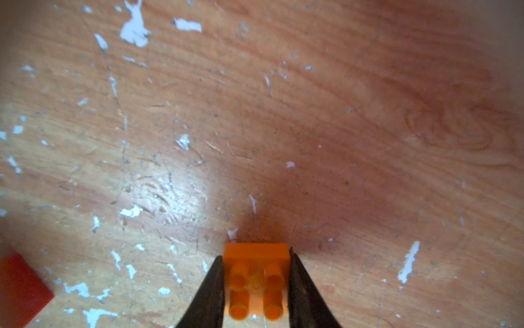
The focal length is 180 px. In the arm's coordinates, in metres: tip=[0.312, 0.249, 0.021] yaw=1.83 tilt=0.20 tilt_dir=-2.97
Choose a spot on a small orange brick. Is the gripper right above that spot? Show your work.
Small orange brick: at (256, 281)
Where the gripper would land: (257, 264)
Offset right in the image ≈ -0.001 m
Offset up in the image ≈ 0.000 m
Image right, in the arm's axes = (cos(yaw), sin(yaw)) = (cos(1.83), sin(1.83)) = (-0.256, 0.967)
Image up, in the arm's axes = (-sin(yaw), cos(yaw)) = (-0.967, -0.256)
Move = offset right × image right + offset up × image up = -0.001 × (-0.256, 0.967) + 0.000 × (-0.967, -0.256) = (0.000, -0.001) m
Goal = tip + move = (0.312, 0.249) + (0.000, -0.001) = (0.312, 0.248) m
Distance to move = √(0.000² + (-0.001)²) = 0.001 m
Lined up (within 0.02 m)? 0.001 < 0.02, so yes
